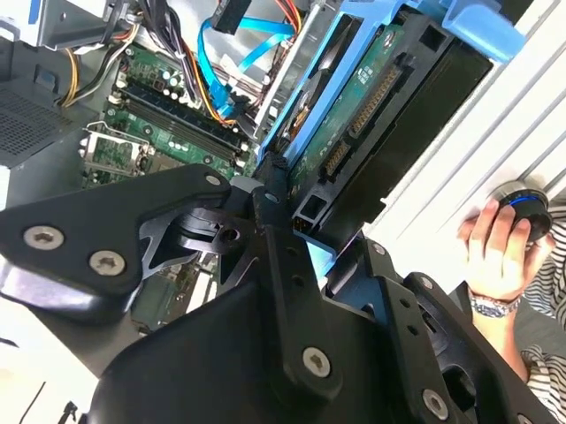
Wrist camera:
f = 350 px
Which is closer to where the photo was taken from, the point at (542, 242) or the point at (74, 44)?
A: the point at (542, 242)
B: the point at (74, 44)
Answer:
B: the point at (74, 44)
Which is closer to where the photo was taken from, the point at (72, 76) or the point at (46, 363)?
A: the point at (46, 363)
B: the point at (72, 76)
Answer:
A: the point at (46, 363)
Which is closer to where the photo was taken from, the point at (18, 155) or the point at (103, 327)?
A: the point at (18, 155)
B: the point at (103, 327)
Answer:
B: the point at (103, 327)
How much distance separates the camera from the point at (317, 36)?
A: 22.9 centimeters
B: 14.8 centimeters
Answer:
A: 22.9 centimeters
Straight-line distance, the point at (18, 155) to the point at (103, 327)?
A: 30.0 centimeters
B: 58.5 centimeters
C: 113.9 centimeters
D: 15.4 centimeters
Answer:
A: 30.0 centimeters
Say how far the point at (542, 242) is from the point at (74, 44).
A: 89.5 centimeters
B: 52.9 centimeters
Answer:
B: 52.9 centimeters
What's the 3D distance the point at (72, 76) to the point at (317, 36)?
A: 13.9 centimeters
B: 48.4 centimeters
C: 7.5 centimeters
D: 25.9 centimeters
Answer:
D: 25.9 centimeters
